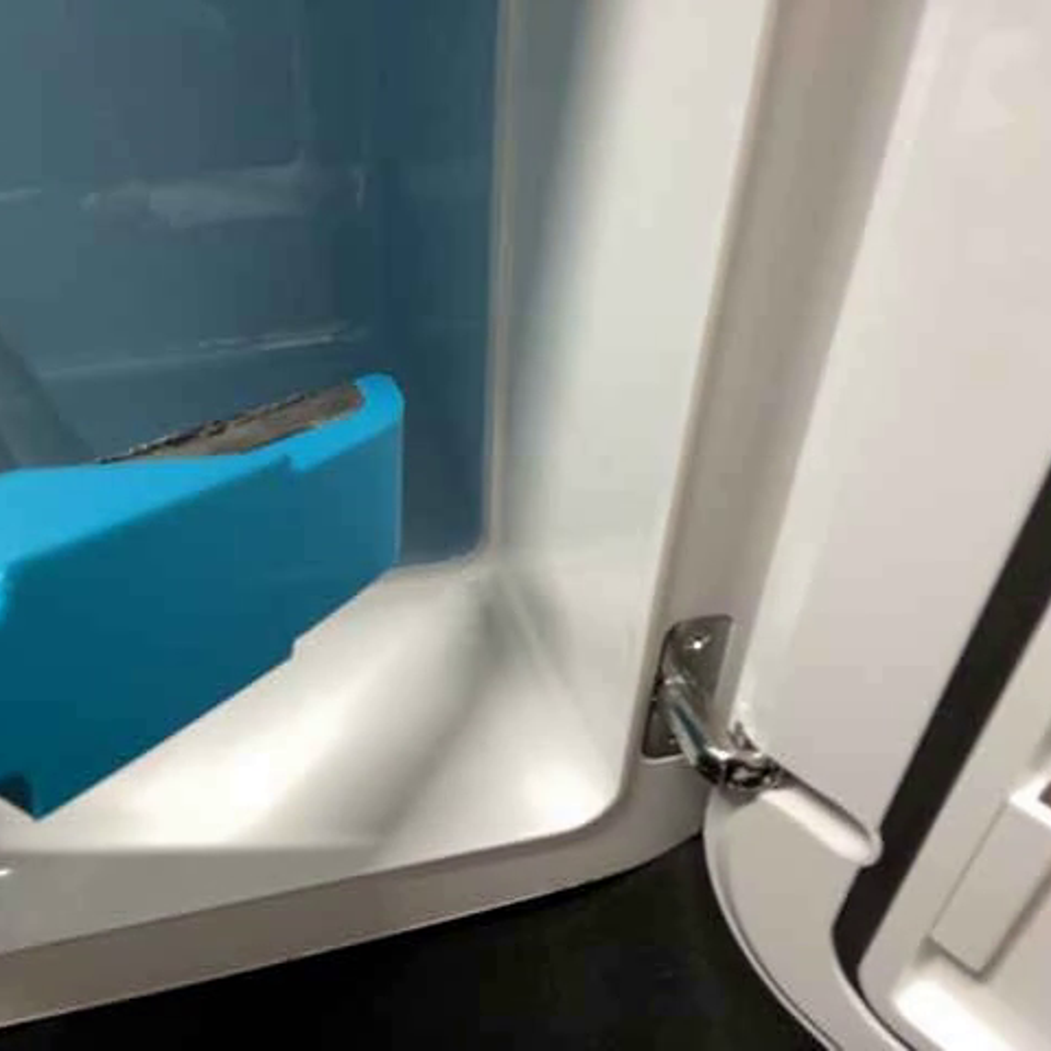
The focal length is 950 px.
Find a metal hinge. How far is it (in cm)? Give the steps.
Location: (723, 756)
Endpoints: (668, 631), (722, 786)
Span in the image = √((722 − 668)² + (786 − 631)²) = 164 px
Physical span ≈ 2.7 cm
Depth = focal length × physical span / span in the image = 950 × 2.7 / 164 = 15.6 cm
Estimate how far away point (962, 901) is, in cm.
13.5
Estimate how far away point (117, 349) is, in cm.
34.1
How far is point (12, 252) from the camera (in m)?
0.316
